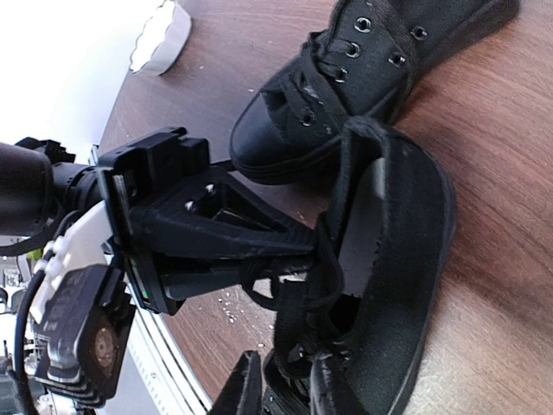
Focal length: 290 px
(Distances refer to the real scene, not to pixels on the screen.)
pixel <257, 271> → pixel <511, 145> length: 15.6 cm.
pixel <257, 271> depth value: 13.4 cm.
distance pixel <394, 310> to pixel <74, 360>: 12.6 cm.
